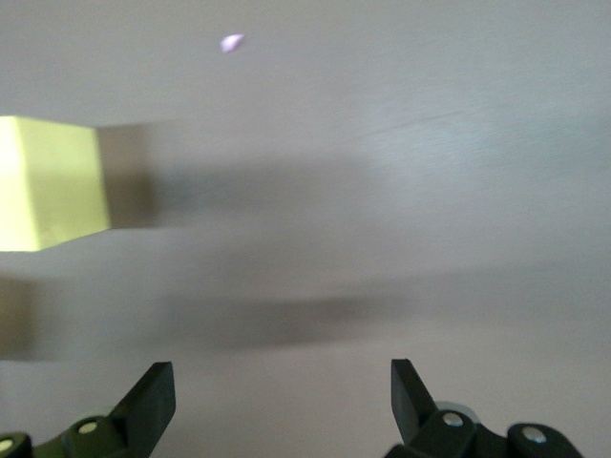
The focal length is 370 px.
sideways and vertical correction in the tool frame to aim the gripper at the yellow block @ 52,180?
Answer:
left 0.122 meters, up 0.082 meters
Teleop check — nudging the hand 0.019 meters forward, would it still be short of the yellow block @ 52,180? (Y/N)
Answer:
Y
